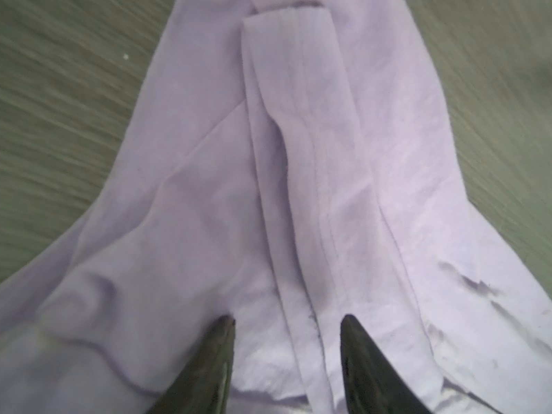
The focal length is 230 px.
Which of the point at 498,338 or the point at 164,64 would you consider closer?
the point at 164,64

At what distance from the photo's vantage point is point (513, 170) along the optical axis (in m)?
0.190

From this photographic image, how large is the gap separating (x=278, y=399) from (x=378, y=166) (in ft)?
0.381

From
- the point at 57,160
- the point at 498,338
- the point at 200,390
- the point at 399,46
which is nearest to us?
the point at 200,390

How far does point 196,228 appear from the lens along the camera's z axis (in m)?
0.098

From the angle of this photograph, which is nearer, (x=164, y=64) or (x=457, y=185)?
(x=164, y=64)

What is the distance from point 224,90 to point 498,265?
0.778ft

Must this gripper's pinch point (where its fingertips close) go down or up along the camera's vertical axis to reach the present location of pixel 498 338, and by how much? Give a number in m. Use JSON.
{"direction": "down", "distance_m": 0.053}

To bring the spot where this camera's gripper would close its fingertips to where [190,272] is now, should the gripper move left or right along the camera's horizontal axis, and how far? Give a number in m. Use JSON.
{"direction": "left", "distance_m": 0.038}

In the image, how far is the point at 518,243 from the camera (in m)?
0.208

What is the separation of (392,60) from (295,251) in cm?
9.7

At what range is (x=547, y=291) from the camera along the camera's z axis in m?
0.245

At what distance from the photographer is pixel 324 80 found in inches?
3.96

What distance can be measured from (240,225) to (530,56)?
0.881 ft

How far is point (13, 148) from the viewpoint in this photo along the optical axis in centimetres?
7.9

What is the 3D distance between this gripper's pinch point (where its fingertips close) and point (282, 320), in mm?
15

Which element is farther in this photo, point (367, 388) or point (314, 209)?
point (314, 209)

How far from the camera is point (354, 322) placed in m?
0.086

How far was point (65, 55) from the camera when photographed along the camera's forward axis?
0.080m

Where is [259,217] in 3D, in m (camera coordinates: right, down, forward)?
(-0.007, 0.004, 0.107)

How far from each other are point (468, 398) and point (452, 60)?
0.230 meters

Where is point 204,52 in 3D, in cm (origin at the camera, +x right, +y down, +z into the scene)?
(-2.9, -5.9, 9.3)

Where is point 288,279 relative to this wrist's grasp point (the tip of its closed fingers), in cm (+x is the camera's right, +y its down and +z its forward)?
(0.3, -1.6, 1.4)

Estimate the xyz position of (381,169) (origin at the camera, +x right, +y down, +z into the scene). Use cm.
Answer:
(5.4, -1.8, 11.6)

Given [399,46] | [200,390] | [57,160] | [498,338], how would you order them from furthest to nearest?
[498,338]
[399,46]
[57,160]
[200,390]

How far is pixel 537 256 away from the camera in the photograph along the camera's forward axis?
22.6 centimetres
